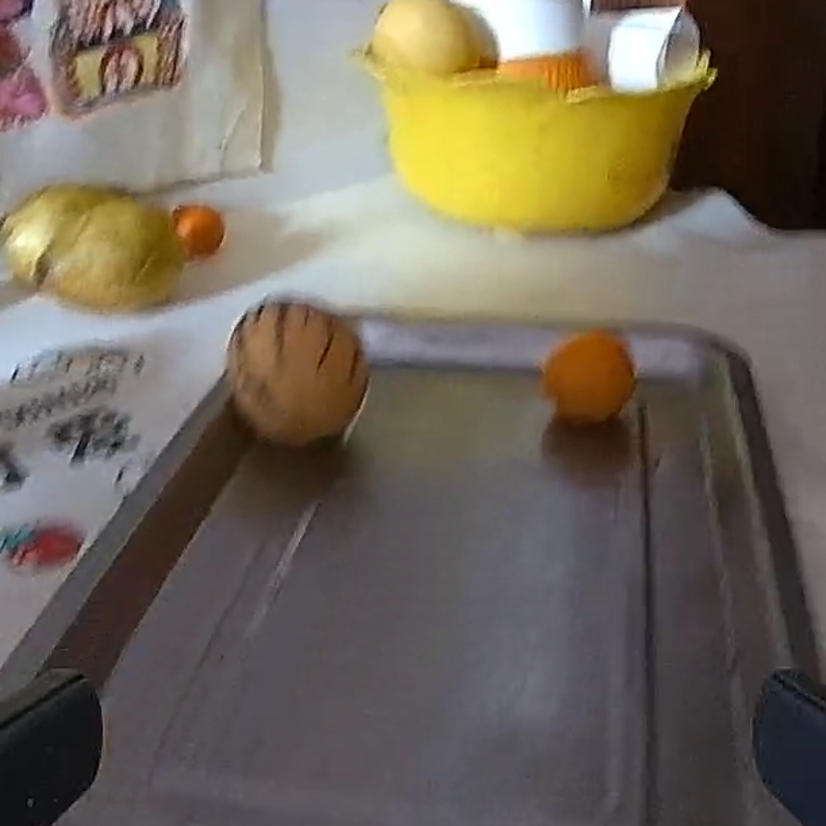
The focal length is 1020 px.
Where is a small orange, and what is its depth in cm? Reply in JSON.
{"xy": [590, 375], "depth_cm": 37.1}
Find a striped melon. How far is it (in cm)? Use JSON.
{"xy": [296, 371], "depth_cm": 34.4}
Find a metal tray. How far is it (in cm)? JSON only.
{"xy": [415, 668], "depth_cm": 26.9}
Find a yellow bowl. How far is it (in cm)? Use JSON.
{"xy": [527, 145], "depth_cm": 51.6}
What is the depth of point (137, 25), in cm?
51.5
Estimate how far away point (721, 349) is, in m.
0.402
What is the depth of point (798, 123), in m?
0.736
